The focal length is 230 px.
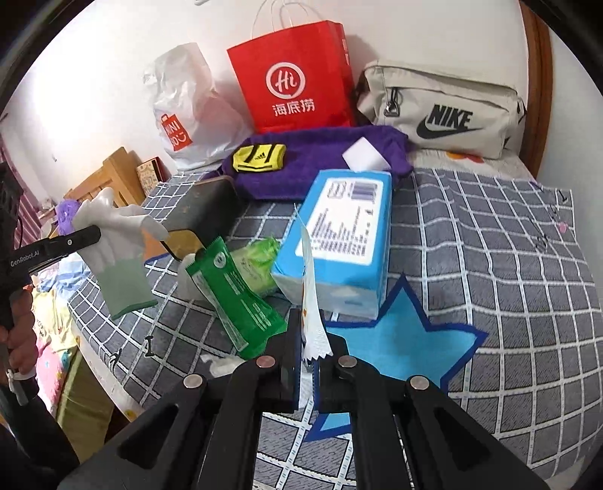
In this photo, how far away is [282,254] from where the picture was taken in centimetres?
20.0

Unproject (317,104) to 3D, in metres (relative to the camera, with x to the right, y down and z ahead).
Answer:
(0.023, -0.309, 0.398)

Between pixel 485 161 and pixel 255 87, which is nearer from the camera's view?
pixel 485 161

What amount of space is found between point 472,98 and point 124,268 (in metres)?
0.593

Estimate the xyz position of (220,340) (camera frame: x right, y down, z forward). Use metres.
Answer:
(-0.088, 0.086, 0.216)

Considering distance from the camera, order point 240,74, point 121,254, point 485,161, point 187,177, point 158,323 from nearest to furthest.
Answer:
1. point 121,254
2. point 158,323
3. point 485,161
4. point 240,74
5. point 187,177

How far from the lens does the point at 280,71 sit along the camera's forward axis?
354 mm

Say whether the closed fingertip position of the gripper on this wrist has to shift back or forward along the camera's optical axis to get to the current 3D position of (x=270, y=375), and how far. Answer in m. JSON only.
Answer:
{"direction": "back", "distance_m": 0.056}

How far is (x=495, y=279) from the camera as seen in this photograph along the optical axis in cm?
18.2

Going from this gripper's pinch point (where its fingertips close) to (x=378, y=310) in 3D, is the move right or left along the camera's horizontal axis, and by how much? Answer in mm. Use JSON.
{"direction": "right", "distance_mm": 60}

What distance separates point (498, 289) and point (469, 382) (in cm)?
10.5

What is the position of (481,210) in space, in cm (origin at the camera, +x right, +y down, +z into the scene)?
(24.6, -6.5, 25.3)

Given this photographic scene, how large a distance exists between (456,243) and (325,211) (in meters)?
0.147

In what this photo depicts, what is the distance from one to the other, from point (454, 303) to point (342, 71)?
44.4 cm

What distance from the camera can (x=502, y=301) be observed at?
16.8 centimetres

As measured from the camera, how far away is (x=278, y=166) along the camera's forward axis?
0.400m

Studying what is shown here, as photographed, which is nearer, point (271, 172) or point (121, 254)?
point (121, 254)

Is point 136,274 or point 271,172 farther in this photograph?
point 271,172

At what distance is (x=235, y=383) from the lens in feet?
0.215

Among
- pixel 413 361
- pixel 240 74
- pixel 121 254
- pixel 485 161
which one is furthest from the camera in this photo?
pixel 240 74

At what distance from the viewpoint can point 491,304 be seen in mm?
169

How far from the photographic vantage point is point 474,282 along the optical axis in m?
0.182

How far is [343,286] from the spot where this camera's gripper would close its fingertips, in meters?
0.051

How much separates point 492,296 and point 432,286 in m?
0.068

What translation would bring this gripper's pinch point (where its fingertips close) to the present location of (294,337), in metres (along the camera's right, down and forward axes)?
(-0.006, -0.002, -0.034)

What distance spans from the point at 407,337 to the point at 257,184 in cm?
28.4

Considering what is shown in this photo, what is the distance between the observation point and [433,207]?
0.858 ft
